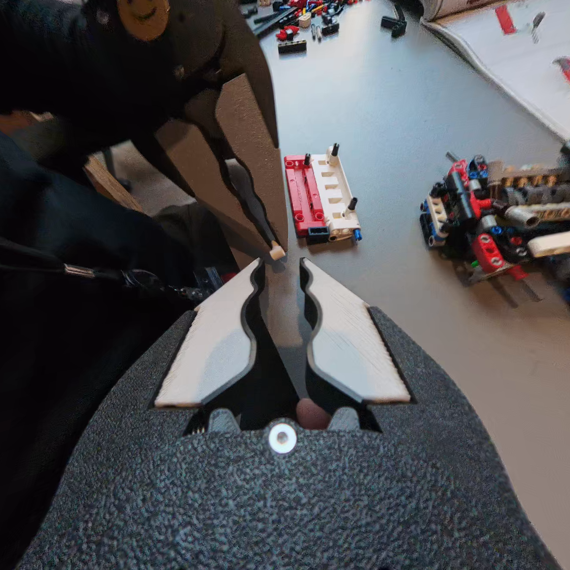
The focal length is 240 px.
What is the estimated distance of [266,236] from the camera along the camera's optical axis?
0.526 ft

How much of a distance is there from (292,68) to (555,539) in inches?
18.39

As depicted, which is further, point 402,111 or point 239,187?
point 402,111

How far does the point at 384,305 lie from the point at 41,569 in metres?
0.17

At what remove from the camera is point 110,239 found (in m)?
0.17

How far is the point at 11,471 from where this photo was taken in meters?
0.11

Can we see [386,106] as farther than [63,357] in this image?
Yes

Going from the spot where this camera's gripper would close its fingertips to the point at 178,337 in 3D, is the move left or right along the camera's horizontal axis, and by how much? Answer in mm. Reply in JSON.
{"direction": "left", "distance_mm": 36}

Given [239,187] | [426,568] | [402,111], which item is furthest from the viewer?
[402,111]

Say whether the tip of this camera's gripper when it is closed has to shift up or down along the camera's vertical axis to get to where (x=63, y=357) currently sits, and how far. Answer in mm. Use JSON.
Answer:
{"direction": "down", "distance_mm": 54}

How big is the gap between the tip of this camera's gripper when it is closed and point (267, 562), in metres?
0.13

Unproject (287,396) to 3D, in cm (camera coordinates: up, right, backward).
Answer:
(-6.9, 0.1, -14.9)

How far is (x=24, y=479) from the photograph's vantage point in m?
0.11

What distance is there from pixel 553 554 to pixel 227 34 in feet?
0.96

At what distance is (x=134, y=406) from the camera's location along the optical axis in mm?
61

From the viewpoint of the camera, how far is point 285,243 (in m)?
0.16

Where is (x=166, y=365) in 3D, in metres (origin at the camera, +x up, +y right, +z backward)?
(-0.024, -0.036, -0.072)

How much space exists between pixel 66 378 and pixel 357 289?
0.18 m

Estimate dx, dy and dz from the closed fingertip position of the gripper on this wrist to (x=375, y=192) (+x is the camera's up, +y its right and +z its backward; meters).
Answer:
(0.066, 0.079, -0.055)

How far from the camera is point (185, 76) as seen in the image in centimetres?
12.8

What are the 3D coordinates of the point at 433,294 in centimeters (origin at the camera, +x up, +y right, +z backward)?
(-0.6, 10.2, -16.4)

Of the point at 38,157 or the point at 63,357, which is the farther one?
the point at 38,157

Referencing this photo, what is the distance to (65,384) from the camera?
0.13 metres

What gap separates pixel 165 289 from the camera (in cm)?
18.4

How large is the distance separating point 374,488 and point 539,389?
0.507 feet

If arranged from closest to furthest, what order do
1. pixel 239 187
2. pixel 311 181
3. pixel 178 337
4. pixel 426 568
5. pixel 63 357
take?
pixel 426 568 → pixel 178 337 → pixel 63 357 → pixel 311 181 → pixel 239 187

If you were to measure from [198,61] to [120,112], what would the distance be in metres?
0.05
